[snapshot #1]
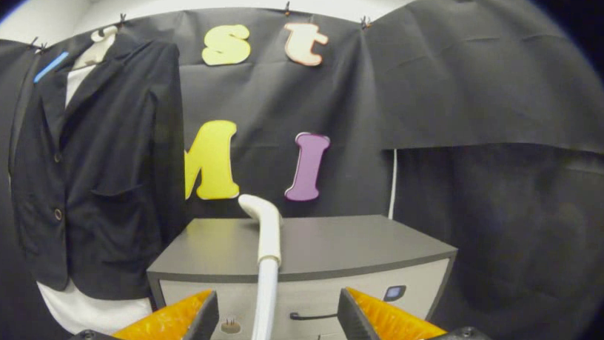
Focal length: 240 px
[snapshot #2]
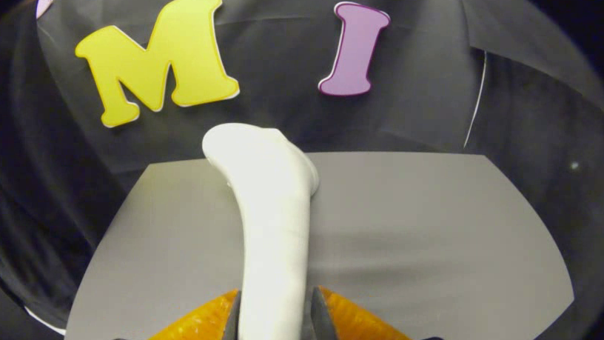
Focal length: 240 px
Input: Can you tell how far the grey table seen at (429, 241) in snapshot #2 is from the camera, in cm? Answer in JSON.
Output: {"value_cm": 17.1}
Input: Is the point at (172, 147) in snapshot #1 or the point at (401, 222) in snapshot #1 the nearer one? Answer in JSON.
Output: {"value": "point at (172, 147) in snapshot #1"}
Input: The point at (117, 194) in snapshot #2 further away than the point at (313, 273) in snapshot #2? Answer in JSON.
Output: {"value": true}
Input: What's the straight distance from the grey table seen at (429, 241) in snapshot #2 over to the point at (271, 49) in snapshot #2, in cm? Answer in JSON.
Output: {"value_cm": 52.4}
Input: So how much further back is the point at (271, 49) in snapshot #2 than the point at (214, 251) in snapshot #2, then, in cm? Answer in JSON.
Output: {"value_cm": 31.5}
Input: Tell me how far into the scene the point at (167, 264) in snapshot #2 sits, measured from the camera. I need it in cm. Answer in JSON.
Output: {"value_cm": 14.8}
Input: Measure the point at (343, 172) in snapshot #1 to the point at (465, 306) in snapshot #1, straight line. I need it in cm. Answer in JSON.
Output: {"value_cm": 77.6}
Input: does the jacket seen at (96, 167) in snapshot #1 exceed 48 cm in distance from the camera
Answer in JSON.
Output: {"value": false}
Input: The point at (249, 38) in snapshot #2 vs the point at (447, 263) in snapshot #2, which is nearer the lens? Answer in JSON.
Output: {"value": "point at (447, 263) in snapshot #2"}
